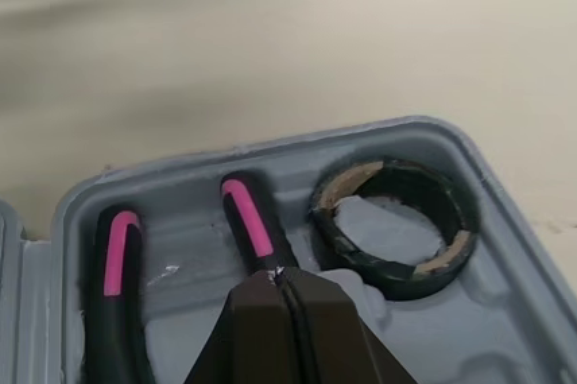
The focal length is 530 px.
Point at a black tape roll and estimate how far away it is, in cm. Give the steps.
Pixel: (406, 181)
Opposite edges: (327, 177), (462, 266)
Size in the image = √((462 - 327)² + (266 - 177)²) = 162 px
Real size ≈ 4.5 cm
Depth = focal length × real size / size in the image = 530 × 4.5 / 162 = 14.7 cm
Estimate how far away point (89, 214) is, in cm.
15.3
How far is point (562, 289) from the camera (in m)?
0.127
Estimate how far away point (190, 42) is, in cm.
22.6
